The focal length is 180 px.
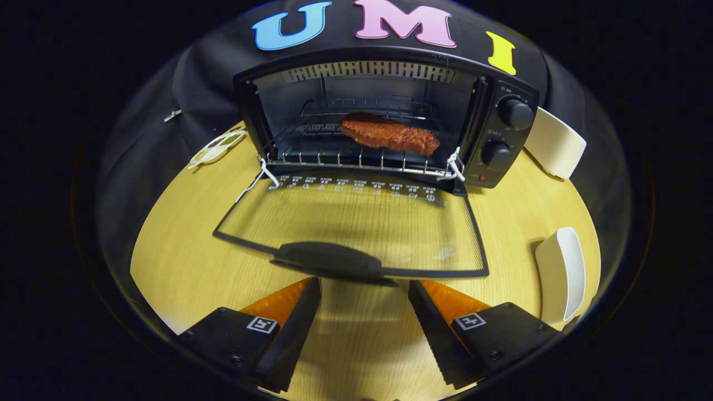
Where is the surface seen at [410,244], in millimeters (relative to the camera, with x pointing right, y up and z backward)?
(49, -42, -178)

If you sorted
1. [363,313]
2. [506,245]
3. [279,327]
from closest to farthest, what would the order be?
[279,327] < [363,313] < [506,245]

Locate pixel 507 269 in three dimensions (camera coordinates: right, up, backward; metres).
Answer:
(0.163, -0.079, -0.145)

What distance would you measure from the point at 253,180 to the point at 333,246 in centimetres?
20.2

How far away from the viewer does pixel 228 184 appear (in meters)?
0.268

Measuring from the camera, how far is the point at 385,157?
203mm

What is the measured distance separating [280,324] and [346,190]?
18.7cm

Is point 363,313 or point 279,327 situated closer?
point 279,327

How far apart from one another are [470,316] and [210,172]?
0.505 metres

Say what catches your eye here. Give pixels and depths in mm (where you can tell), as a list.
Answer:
- wire rack (333, 146)
- black toaster oven (503, 139): 136 mm

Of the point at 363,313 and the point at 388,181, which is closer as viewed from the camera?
the point at 363,313

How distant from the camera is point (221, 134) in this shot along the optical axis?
578 mm

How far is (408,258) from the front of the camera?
0.167 m

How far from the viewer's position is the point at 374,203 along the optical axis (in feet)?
0.700

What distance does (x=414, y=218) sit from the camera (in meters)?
0.196

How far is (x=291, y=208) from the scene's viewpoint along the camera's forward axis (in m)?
0.218

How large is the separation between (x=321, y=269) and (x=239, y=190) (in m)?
0.212

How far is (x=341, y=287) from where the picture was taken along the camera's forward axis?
0.510 feet
